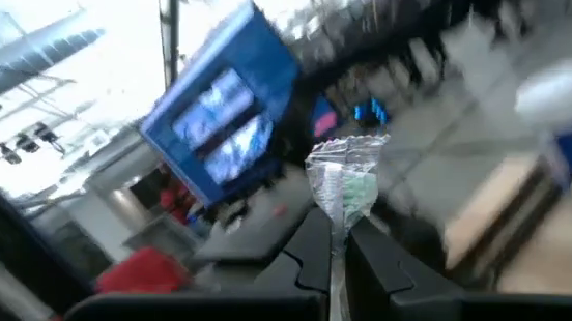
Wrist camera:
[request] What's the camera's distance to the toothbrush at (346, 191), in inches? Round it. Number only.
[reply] 4
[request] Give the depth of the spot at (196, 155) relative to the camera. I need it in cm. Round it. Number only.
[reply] 123
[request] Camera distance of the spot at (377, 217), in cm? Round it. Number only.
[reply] 52
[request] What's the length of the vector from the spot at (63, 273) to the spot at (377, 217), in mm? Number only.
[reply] 407
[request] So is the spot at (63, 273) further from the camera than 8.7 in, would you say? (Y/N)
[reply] Y.
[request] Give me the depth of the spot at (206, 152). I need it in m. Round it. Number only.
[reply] 1.21
